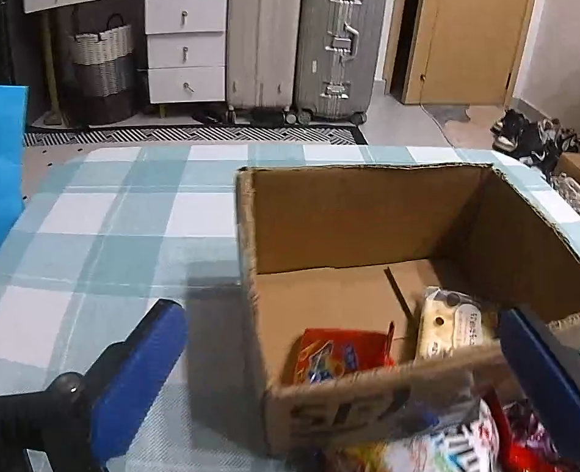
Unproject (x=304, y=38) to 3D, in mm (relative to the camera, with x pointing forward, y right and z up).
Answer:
(1795, 56, 1037)

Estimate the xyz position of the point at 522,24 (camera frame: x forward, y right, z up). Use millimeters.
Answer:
(2172, 1783, 1633)

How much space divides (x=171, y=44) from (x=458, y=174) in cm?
192.5

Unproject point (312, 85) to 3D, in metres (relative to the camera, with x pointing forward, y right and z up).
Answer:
(1.962, 0.113, 0.829)

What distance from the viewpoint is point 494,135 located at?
2177mm

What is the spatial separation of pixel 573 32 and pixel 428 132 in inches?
56.29

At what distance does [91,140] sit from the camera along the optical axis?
6.091 ft

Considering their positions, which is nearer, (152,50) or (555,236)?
(555,236)

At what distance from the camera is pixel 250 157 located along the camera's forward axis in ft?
1.936

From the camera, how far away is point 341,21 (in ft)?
5.651

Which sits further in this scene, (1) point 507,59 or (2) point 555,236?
(1) point 507,59

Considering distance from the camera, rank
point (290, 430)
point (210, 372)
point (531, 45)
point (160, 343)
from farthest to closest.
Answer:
point (531, 45) > point (210, 372) > point (290, 430) > point (160, 343)

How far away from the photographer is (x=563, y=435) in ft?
0.202

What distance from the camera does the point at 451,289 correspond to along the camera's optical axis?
36.5 cm

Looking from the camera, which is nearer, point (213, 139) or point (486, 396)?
point (486, 396)

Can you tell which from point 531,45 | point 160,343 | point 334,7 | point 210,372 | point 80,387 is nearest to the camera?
point 80,387

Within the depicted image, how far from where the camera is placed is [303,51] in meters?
1.849

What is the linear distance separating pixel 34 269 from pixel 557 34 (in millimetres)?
3187

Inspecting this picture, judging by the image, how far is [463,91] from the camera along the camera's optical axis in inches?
98.22

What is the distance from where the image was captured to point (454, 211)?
1.185ft

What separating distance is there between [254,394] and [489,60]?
9.733ft

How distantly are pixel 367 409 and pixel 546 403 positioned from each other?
0.131 metres

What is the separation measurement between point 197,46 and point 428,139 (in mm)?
1423
